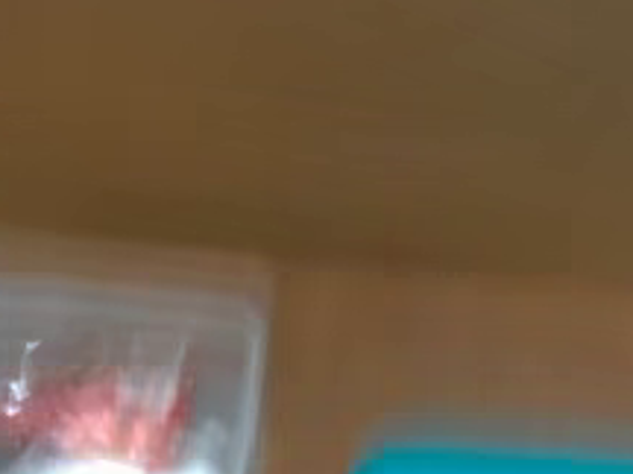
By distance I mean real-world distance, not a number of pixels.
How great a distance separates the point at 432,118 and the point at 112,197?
0.247 m

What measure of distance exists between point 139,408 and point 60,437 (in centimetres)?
4.9

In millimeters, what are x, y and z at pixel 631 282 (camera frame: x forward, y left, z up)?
(707, -239, -35)

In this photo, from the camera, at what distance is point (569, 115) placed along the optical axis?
605 millimetres

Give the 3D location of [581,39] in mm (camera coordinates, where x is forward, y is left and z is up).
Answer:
(562, -160, 119)

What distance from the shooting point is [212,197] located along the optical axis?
0.699 m

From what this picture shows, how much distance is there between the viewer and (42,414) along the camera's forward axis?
1.953ft

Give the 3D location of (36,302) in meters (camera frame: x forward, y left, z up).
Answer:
(0.560, 0.159, -0.038)

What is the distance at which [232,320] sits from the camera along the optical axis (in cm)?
54.9

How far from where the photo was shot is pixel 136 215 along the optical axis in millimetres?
722

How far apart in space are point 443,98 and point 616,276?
211 millimetres

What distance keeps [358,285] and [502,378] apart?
0.128m

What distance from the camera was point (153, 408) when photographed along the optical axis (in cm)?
59.7

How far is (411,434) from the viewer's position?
0.615 metres

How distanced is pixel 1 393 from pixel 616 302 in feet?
1.408

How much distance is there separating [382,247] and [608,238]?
0.166 metres

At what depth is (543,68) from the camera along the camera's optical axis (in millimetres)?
581

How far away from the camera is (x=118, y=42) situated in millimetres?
611
